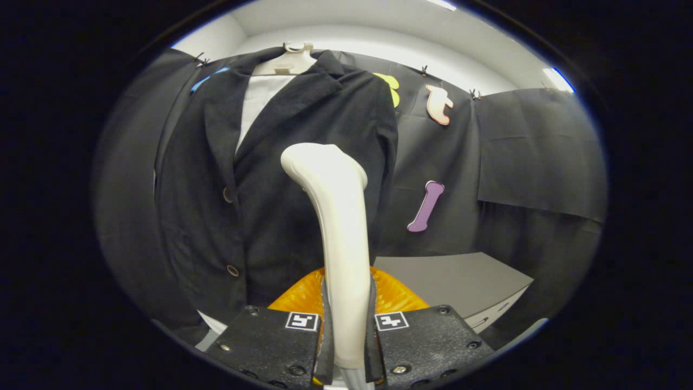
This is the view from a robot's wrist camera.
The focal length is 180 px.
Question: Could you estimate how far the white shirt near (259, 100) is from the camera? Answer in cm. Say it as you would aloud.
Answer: Nineteen centimetres

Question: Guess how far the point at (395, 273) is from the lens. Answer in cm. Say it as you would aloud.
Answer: Forty centimetres

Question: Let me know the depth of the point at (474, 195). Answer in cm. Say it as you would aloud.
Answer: Eighty-one centimetres

